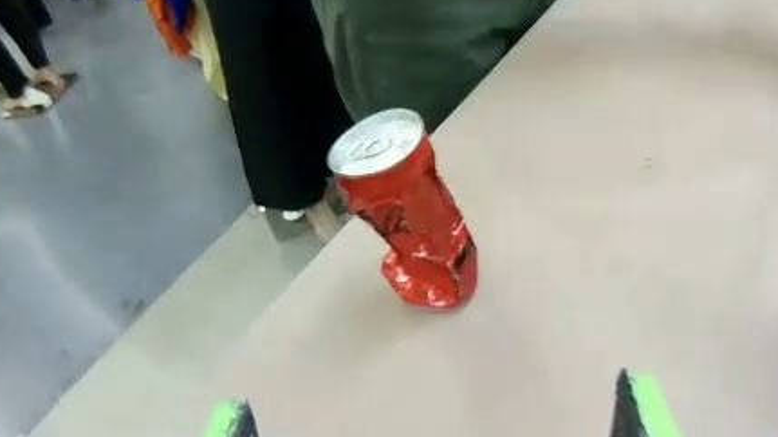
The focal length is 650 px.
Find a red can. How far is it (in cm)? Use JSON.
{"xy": [381, 161], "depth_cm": 32.0}
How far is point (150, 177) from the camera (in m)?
2.168
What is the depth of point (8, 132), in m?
2.803
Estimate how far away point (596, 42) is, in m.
0.555
